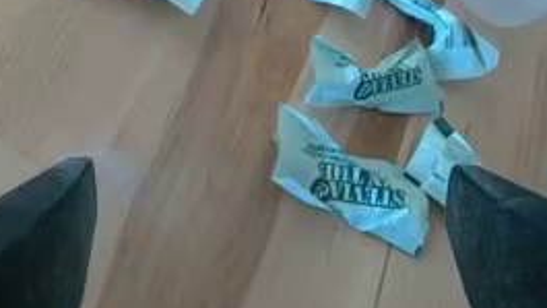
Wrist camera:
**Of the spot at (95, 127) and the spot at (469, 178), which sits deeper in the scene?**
spot at (95, 127)

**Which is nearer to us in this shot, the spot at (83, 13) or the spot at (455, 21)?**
spot at (83, 13)

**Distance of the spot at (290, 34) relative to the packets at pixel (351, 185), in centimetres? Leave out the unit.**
6.1

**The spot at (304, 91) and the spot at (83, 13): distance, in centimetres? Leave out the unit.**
8.1

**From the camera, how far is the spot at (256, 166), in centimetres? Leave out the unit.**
21.8

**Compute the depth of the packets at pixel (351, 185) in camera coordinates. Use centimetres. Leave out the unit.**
22.5

